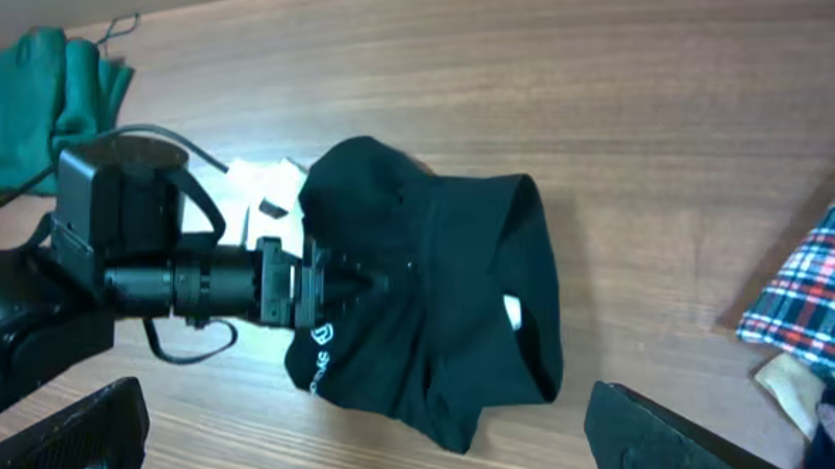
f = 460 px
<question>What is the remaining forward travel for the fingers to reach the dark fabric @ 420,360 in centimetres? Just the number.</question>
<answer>24.0</answer>
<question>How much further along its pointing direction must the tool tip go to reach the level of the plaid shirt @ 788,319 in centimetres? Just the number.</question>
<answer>18.8</answer>
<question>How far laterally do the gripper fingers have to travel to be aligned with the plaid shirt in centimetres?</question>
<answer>right 27.9</answer>
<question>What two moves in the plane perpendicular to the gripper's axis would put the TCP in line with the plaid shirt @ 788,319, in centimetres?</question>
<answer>right 27.9, then down 11.0</answer>
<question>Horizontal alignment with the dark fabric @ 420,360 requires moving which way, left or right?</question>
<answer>right</answer>
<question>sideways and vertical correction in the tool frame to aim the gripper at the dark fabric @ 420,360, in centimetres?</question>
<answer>right 3.6, then down 18.9</answer>
